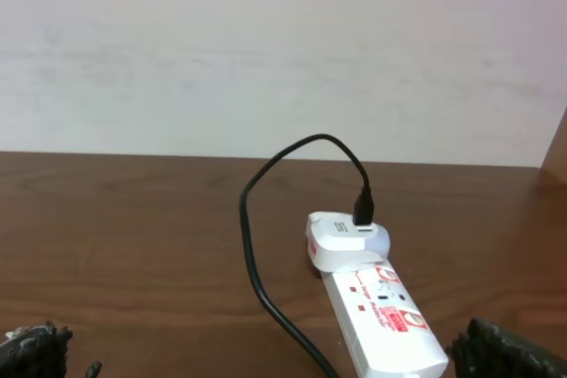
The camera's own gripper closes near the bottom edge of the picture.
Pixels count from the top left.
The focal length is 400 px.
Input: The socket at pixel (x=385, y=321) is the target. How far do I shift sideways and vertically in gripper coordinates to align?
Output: right: 10.0 centimetres, down: 12.7 centimetres
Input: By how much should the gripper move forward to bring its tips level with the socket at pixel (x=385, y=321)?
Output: about 17.0 centimetres
